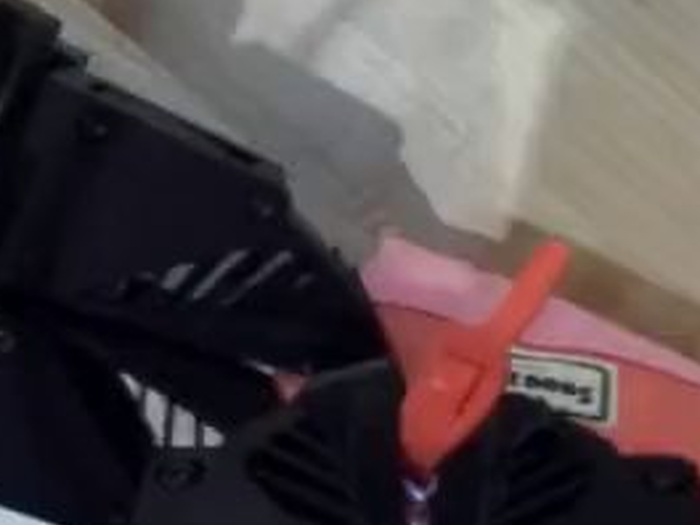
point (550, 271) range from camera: 20.9 cm
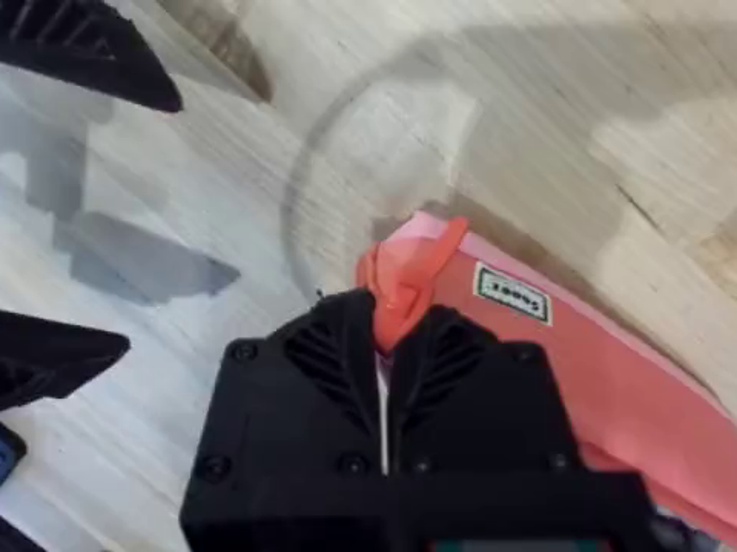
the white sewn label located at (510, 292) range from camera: 23.4 cm
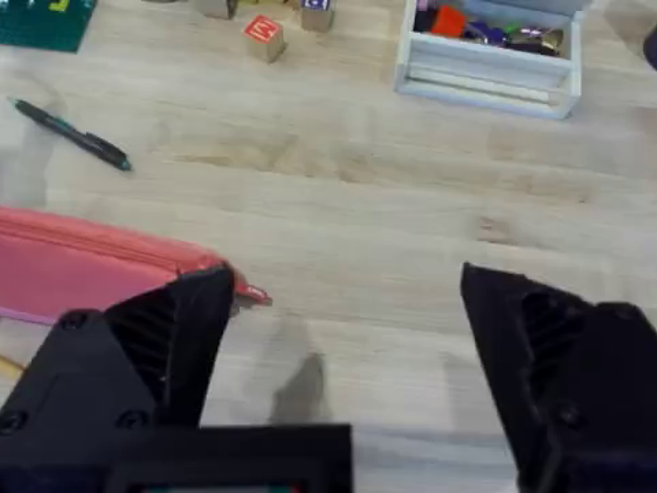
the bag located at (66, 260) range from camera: 36.1 cm
